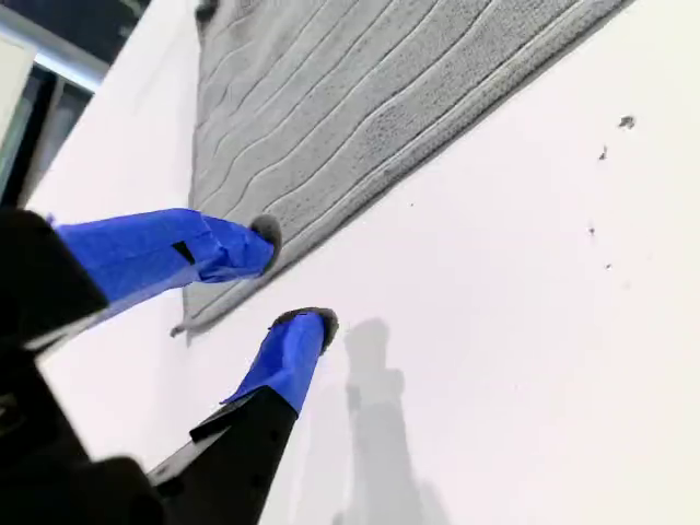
1. i need the depth for point (223, 392)
A) 24.8 cm B) 7.2 cm C) 3.9 cm D) 13.4 cm
A
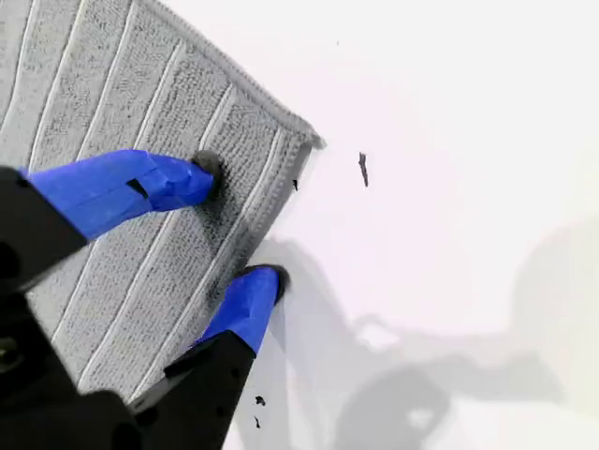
2. i need the depth for point (188, 291)
A) 17.6 cm B) 41.4 cm C) 27.0 cm D) 11.5 cm
A
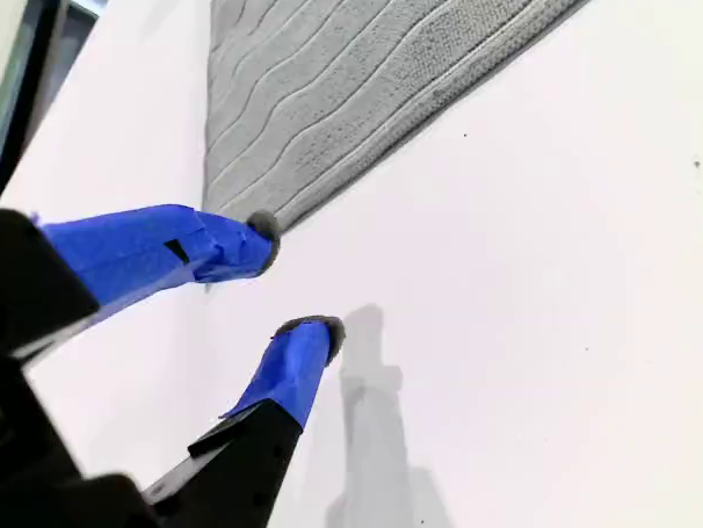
3. i need the depth for point (130, 344)
A) 108.9 cm B) 61.1 cm C) 34.2 cm
C
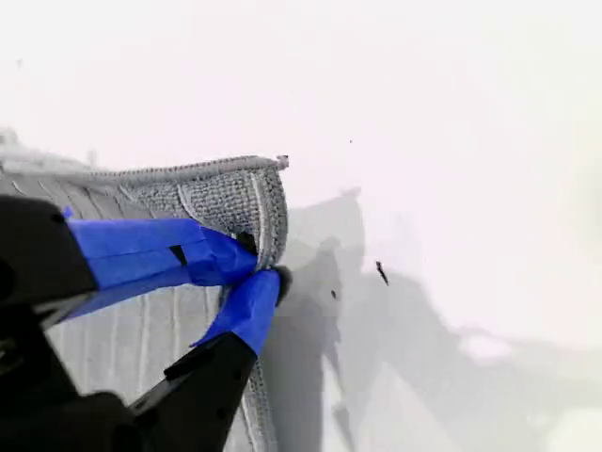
4. i need the depth for point (499, 60)
A) 30.5 cm B) 16.2 cm C) 57.4 cm
B
